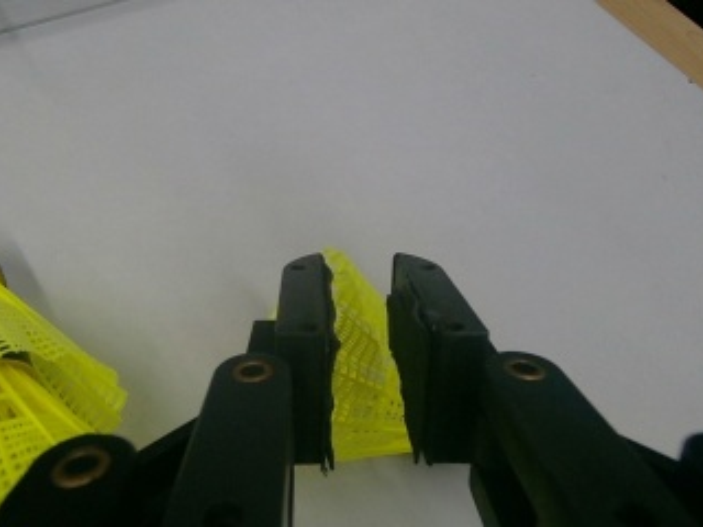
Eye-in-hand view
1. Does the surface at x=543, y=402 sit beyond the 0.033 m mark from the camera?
Yes.
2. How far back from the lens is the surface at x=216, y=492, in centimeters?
4.9 cm.
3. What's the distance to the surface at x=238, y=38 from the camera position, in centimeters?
22.8 cm.
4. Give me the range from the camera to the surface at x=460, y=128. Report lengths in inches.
9.1 in.
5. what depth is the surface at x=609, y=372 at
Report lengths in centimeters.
19.1 cm.
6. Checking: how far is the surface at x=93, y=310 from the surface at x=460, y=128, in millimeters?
178 mm.
